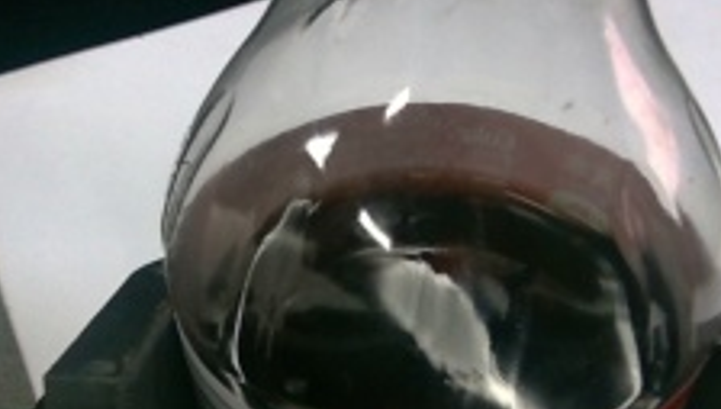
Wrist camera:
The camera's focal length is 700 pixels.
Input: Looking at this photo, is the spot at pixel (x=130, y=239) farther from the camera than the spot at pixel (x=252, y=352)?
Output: yep
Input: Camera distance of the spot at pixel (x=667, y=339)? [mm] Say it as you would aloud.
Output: sixty-nine millimetres
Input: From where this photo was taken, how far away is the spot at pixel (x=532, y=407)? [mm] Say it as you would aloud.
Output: sixty-three millimetres
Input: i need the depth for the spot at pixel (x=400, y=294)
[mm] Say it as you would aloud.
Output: sixty-five millimetres
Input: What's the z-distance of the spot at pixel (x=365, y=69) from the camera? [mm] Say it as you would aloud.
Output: sixty-seven millimetres
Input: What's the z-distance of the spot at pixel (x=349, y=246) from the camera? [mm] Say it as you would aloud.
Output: sixty-six millimetres
